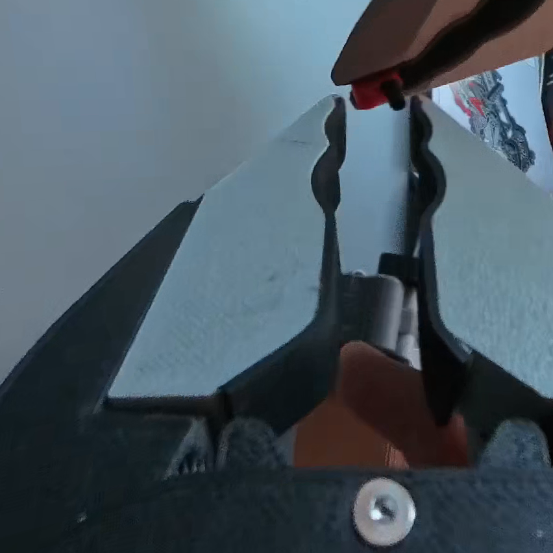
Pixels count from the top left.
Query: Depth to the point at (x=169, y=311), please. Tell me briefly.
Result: Roughly 8.2 cm.
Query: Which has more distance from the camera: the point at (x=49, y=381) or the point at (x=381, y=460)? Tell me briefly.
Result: The point at (x=381, y=460), it's more distant.
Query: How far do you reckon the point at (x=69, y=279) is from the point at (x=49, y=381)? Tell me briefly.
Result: Best guess: 14.5 cm.
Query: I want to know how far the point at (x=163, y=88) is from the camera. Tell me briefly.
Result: 23.1 cm.
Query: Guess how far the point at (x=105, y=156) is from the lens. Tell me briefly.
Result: It's 22.0 cm away.
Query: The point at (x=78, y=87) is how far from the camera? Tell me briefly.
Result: 21.7 cm from the camera.
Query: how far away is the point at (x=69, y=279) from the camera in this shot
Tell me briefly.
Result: The camera is 21.4 cm from the point at (x=69, y=279).
